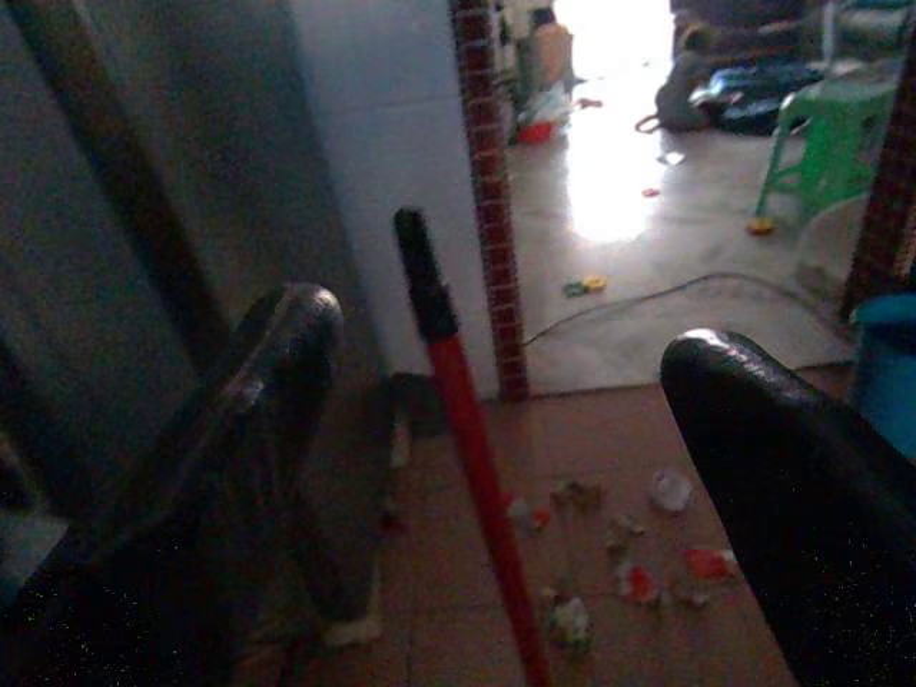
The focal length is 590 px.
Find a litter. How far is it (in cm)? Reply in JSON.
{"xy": [669, 490], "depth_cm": 112.9}
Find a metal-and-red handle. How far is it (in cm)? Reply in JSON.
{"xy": [434, 311], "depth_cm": 30.0}
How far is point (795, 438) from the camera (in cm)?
7.1
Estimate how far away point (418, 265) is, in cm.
28.6
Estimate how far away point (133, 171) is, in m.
0.531
